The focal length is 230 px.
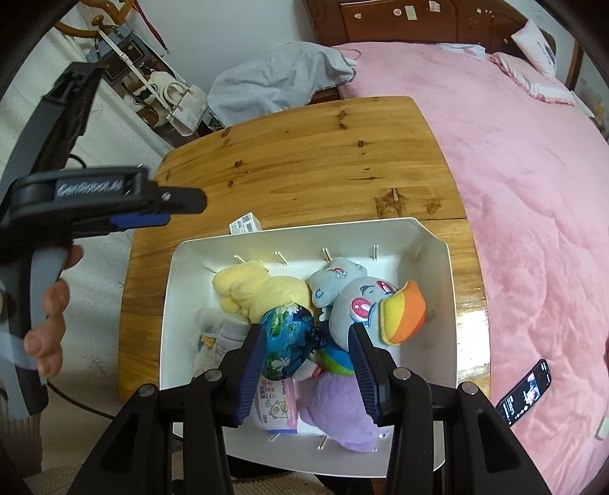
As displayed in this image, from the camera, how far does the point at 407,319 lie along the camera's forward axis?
0.626 feet

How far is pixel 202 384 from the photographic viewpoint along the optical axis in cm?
7.3

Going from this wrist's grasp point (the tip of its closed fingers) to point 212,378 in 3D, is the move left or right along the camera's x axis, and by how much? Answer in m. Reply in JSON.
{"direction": "left", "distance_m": 0.037}

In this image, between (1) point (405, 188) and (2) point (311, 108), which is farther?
(2) point (311, 108)

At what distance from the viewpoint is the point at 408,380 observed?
6.9 centimetres

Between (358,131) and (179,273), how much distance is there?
370mm

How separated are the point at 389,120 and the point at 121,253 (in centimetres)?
76.1

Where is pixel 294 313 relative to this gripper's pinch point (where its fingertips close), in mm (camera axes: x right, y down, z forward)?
(-14, 5, 77)

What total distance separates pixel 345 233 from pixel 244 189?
0.230 meters

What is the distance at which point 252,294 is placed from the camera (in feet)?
0.836

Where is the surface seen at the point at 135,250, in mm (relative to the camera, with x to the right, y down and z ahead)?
(-387, -38, 421)

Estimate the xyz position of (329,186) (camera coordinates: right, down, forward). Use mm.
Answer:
(32, -122, 338)

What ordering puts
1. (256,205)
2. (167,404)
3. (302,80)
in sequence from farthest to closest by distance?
(302,80) → (256,205) → (167,404)

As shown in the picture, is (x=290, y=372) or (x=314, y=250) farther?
(x=314, y=250)

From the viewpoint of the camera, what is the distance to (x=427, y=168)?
30.8 cm

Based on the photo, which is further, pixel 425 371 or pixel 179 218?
pixel 179 218

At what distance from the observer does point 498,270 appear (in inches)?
13.44

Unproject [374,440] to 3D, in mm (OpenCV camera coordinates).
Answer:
(63, 166, 174)

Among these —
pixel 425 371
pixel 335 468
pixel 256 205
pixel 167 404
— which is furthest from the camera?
pixel 256 205

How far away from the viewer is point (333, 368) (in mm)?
207

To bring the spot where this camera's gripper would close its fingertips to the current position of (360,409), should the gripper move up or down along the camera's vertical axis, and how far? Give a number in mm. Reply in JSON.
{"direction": "down", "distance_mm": 89}

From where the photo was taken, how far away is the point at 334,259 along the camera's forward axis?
268 millimetres

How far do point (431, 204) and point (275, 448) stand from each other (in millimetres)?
364

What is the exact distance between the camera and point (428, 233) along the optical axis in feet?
0.704

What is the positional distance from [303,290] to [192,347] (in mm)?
165

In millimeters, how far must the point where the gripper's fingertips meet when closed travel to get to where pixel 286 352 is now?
79

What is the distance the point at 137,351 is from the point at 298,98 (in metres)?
0.879
